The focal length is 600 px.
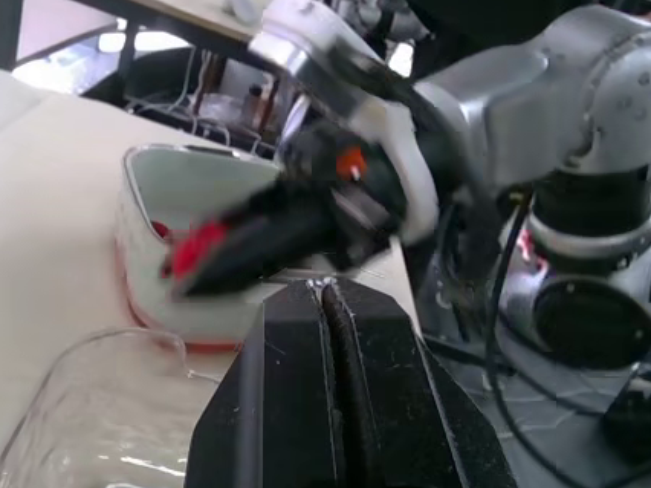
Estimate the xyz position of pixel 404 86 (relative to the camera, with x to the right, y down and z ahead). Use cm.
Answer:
(3.1, -6.3, 24.8)

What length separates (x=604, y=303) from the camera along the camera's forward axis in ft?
1.140

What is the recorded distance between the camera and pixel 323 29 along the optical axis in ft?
0.775

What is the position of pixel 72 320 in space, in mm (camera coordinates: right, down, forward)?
(-151, 46, 345)

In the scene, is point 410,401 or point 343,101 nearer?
point 410,401

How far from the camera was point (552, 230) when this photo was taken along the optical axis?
345mm

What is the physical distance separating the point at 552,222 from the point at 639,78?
88mm

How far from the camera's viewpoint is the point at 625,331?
348 millimetres

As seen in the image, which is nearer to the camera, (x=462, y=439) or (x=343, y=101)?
(x=462, y=439)

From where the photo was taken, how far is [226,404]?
65 mm

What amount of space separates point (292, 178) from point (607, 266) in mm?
194

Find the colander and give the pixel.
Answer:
(217, 178)

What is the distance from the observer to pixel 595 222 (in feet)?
1.097

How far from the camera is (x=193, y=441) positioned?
6.3 cm

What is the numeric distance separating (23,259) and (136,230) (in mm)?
103

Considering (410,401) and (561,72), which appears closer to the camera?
(410,401)

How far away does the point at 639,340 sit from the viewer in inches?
13.67
